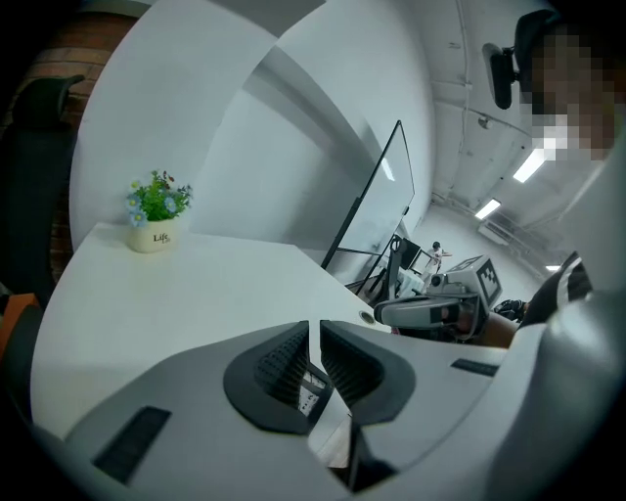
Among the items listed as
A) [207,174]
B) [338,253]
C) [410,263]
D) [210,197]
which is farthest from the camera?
[410,263]

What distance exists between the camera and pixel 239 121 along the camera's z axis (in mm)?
450

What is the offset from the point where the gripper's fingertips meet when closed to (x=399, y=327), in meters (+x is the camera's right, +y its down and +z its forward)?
(0.094, 0.040, 0.042)

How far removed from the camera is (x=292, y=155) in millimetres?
698

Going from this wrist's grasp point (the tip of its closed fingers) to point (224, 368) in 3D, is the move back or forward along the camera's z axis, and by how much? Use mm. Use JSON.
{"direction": "back", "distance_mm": 62}

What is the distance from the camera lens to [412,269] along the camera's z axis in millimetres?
2736

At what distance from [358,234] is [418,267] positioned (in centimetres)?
262.0

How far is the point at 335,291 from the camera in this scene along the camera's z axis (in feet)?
1.77

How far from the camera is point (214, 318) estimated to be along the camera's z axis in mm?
218

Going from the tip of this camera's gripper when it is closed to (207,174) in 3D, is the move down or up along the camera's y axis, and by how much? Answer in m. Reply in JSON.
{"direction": "up", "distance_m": 0.361}

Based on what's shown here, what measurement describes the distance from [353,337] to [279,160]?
0.80m

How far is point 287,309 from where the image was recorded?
0.33 meters

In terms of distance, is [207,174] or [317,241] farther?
[317,241]

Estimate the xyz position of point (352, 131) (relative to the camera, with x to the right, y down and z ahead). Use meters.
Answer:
(0.213, -0.667, 0.689)

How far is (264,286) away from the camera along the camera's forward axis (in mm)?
373

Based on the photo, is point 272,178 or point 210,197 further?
point 272,178

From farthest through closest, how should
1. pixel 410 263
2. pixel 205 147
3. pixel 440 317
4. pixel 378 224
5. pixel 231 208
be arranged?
1. pixel 410 263
2. pixel 378 224
3. pixel 231 208
4. pixel 205 147
5. pixel 440 317

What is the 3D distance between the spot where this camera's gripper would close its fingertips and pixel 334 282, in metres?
0.51

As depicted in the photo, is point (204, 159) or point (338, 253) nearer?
point (204, 159)

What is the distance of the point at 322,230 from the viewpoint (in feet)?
3.96

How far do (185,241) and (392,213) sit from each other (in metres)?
1.51

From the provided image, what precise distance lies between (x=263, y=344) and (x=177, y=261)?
1.183 ft

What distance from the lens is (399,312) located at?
153 millimetres

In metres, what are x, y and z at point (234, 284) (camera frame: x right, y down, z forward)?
(-0.191, 0.082, 0.322)

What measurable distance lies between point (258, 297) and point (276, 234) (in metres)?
0.63

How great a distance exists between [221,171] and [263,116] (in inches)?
11.98

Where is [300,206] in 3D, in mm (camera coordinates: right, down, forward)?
(-89, -277, 927)
